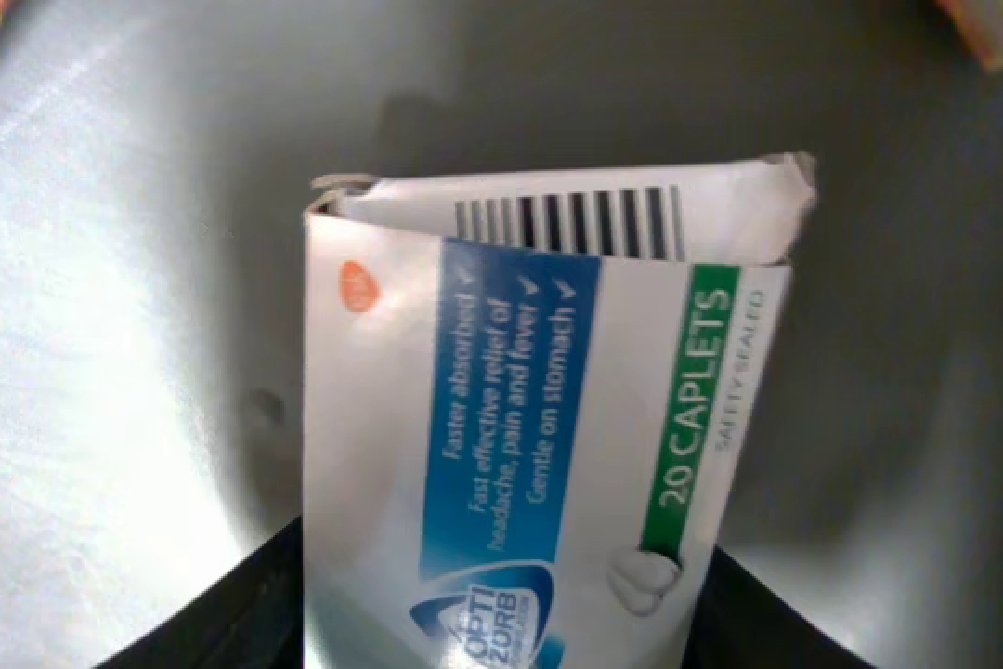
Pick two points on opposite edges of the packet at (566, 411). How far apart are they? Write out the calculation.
Real span ≈ 4.8 cm
Endpoints: (305, 411), (751, 411)
Apparent span = 751 - 305 = 446 px
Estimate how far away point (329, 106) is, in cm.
7.6
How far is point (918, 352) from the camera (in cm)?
8.3
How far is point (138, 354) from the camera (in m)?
0.09
